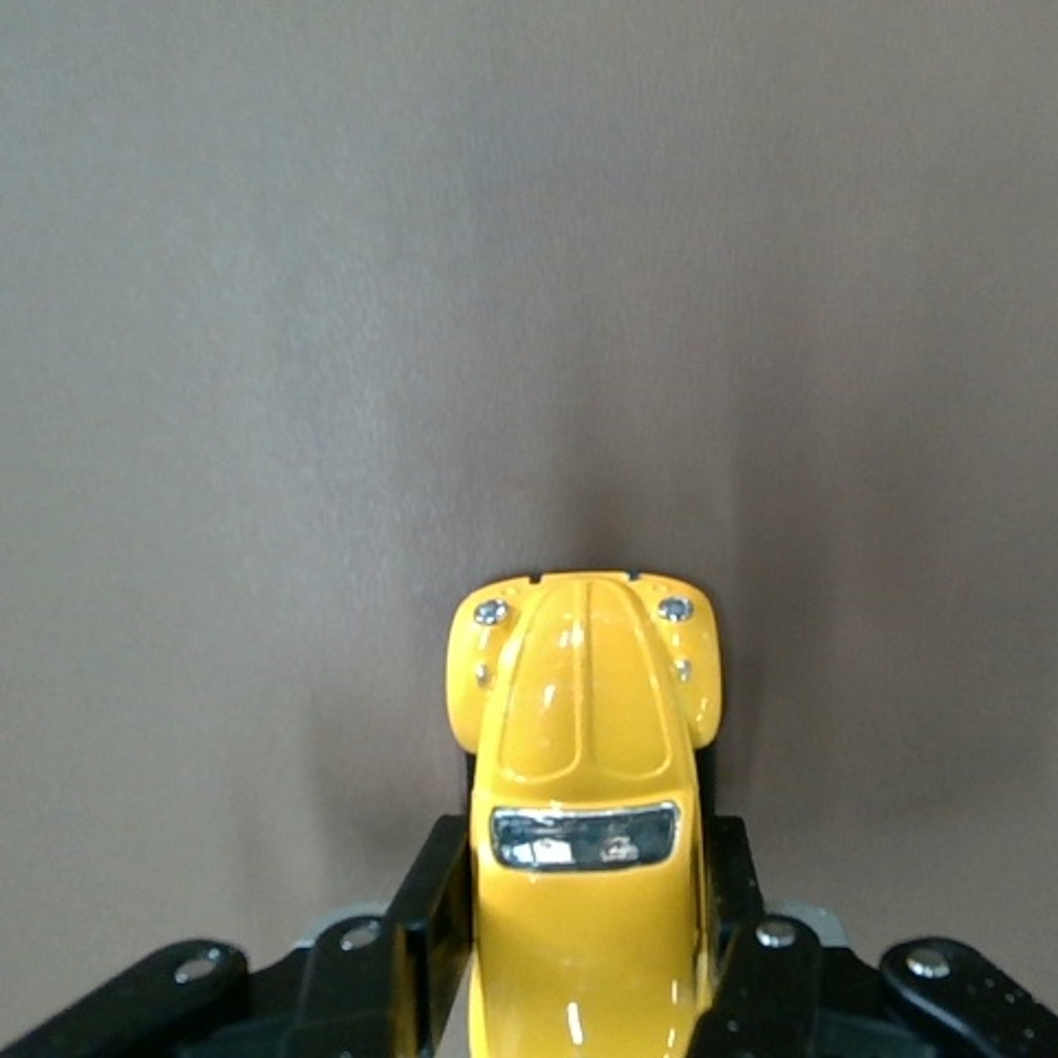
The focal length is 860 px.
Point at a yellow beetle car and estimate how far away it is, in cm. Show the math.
Location: (583, 673)
Endpoints: (470, 814), (699, 814)
Size in pixels = 699 - 470 = 229 px
Physical size ≈ 3.7 cm
Distance from the camera = focal length · physical size / size in pixels = 860 · 3.7 / 229 = 13.9 cm
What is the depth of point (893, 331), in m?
0.161
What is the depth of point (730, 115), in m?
0.154
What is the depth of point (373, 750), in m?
0.164
